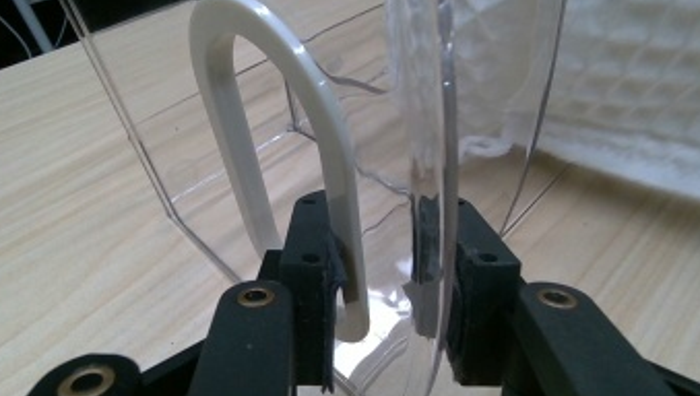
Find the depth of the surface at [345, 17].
Approximately 13.4 in.
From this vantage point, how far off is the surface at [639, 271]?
Approximately 6.3 in.
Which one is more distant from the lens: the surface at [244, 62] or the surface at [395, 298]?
The surface at [244, 62].
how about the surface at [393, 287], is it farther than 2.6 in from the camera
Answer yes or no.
Yes.
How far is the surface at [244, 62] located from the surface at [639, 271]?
Approximately 9.8 in.
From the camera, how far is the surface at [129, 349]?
Approximately 5.9 in.
